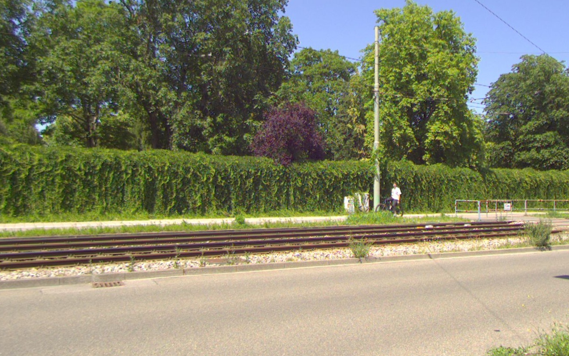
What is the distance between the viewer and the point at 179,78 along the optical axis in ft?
94.2

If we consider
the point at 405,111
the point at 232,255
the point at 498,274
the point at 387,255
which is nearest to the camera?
the point at 498,274

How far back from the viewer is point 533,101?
46.3 metres

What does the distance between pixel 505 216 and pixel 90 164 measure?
20.8 metres

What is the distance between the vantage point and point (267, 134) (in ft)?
81.4

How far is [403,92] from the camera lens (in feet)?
112

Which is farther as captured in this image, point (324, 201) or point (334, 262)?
point (324, 201)

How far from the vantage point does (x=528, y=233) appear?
39.6 feet

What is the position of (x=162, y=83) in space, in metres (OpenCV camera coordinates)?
(-6.82, -5.08, 26.07)

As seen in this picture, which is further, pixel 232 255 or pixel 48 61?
pixel 48 61

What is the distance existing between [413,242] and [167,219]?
32.8 ft

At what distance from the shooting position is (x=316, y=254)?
9755 mm

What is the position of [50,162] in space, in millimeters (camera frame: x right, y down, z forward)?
(-9233, -560, 18574)

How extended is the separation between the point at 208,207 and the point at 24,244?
34.7 feet

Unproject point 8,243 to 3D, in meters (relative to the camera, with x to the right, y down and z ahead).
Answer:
(-6.75, 1.53, 11.49)

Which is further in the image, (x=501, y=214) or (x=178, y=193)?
(x=501, y=214)

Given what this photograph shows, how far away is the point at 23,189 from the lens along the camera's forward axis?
1825cm

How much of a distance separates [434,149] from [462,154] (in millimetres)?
5853

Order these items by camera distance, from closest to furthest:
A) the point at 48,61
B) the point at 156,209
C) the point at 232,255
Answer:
the point at 232,255
the point at 156,209
the point at 48,61

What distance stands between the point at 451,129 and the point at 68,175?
23.0m

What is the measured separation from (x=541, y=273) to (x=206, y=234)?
29.7ft

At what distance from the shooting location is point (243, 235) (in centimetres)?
1456

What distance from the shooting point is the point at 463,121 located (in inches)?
1439
